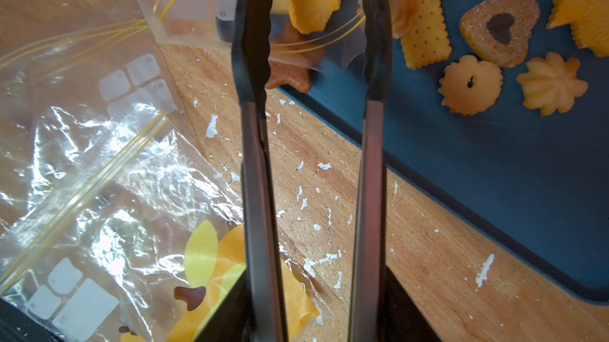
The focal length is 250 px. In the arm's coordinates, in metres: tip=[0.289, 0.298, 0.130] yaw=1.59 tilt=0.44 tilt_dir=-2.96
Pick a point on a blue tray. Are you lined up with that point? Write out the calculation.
Blue tray: pixel (563, 185)
Going straight down, the gripper lands at: (328, 199)
Offset right in the image ≈ 0.183 m
Offset up in the image ≈ 0.016 m
Image right, in the arm's axes = (cos(yaw), sin(yaw)) = (cos(1.59), sin(1.59)) = (-0.019, 1.000)
Image up, in the arm's axes = (-sin(yaw), cos(yaw)) = (-1.000, -0.019)
Move = offset right · image right + offset up · image up = 0.183 · (-0.019, 1.000) + 0.016 · (-1.000, -0.019) = (-0.019, 0.183) m
New position = tip + move = (0.289, 0.298) + (-0.019, 0.183) = (0.270, 0.481) m
Length of the move = √((-0.019)² + 0.183²) = 0.184 m
Lined up (within 0.02 m)? 0.184 ≥ 0.02, so no
